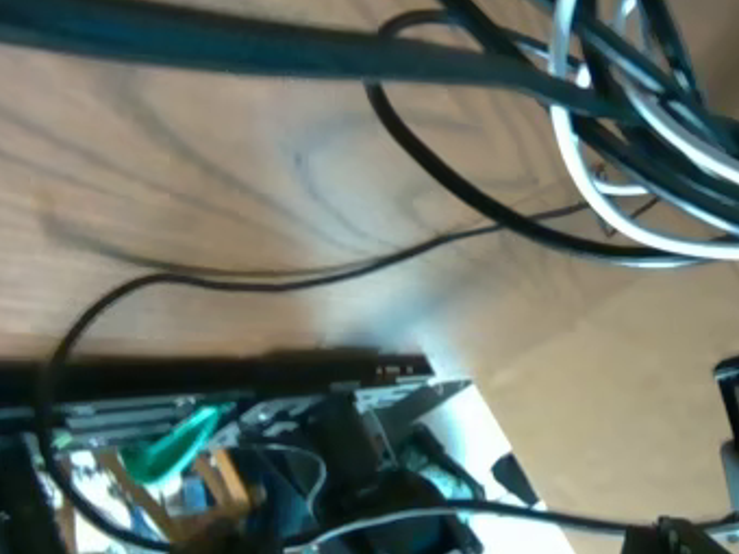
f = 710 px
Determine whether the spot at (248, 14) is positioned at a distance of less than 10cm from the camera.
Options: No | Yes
No
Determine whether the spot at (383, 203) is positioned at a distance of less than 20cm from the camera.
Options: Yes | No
No
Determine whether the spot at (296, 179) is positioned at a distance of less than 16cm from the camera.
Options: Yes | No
No
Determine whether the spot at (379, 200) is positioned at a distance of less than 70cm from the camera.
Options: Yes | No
Yes
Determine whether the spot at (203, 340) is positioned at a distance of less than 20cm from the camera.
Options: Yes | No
No
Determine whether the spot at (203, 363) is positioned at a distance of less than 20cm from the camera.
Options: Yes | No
No
